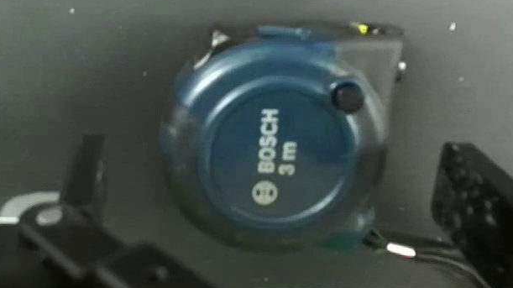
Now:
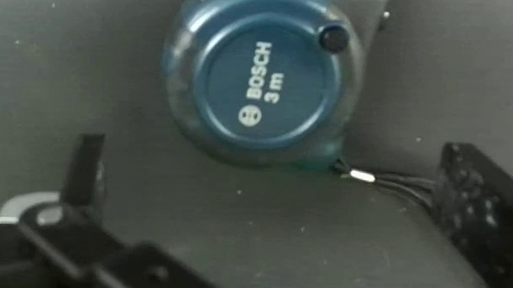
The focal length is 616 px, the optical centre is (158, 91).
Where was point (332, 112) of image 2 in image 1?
moved
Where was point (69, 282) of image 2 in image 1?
on the gripper
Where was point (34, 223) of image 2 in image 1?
on the gripper
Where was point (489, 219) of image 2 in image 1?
on the gripper
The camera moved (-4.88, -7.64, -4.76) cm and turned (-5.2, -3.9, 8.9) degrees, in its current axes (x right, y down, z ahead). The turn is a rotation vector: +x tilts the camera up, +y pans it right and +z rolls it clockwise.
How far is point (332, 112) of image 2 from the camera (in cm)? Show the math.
In image 1: it moved, so can't triangulate
Depth by eye: about 17.6 cm
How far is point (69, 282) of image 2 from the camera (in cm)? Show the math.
In image 1: it moves with the camera, so can't triangulate
Depth by eye: about 10.0 cm
